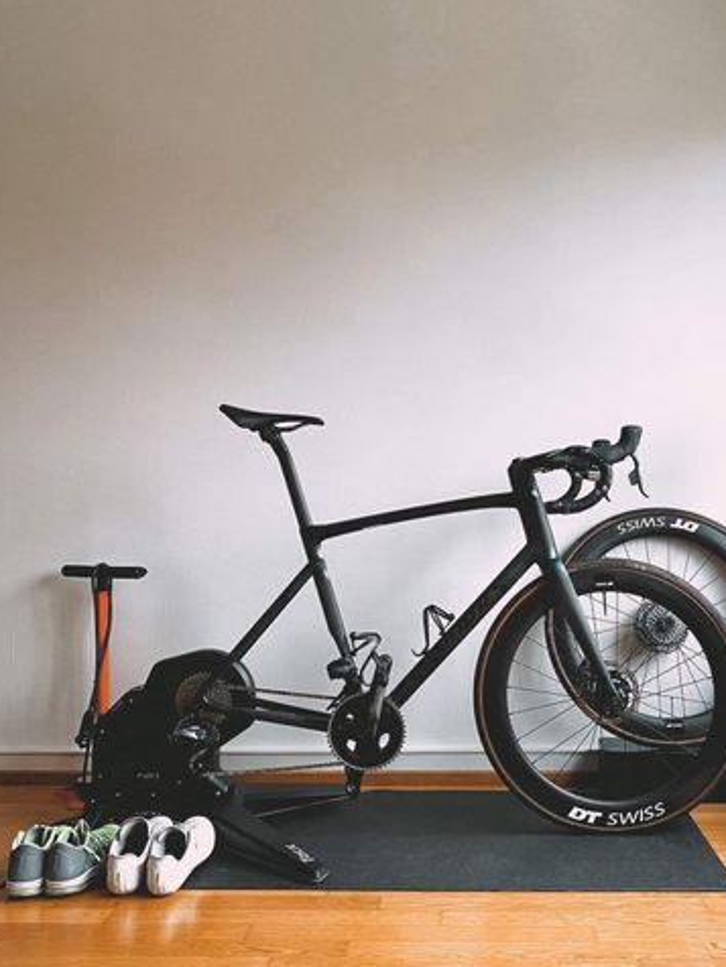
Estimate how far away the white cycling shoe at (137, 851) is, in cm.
240.6
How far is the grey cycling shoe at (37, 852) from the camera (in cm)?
234.2
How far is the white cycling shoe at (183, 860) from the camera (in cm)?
242.0
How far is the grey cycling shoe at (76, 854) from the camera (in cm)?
235.5
